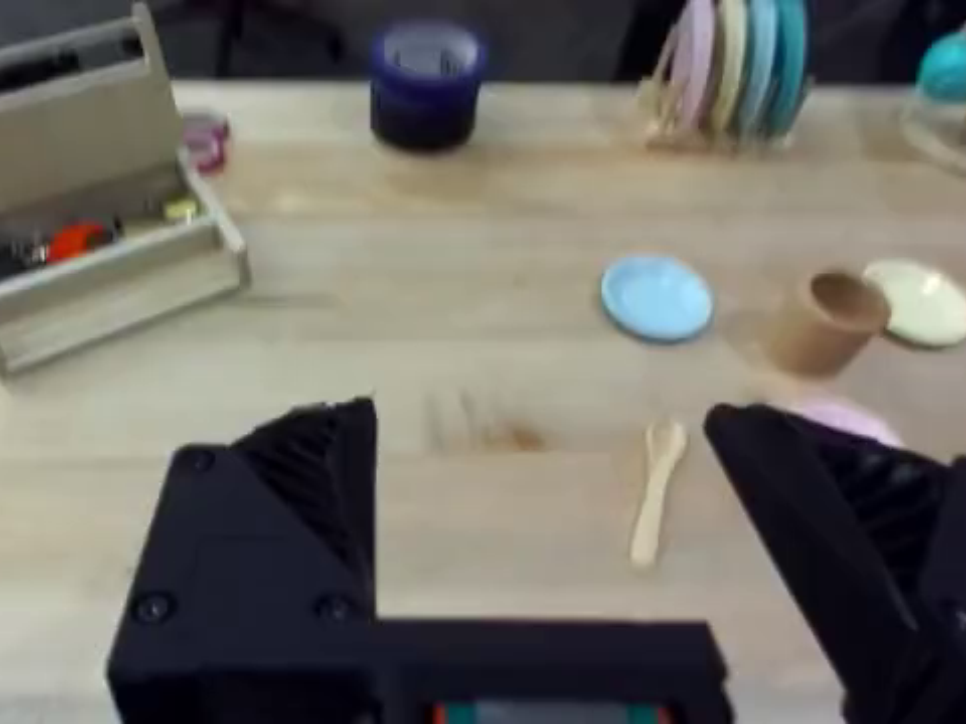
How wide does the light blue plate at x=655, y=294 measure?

8.0 cm

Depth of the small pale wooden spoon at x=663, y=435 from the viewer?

47.5 cm

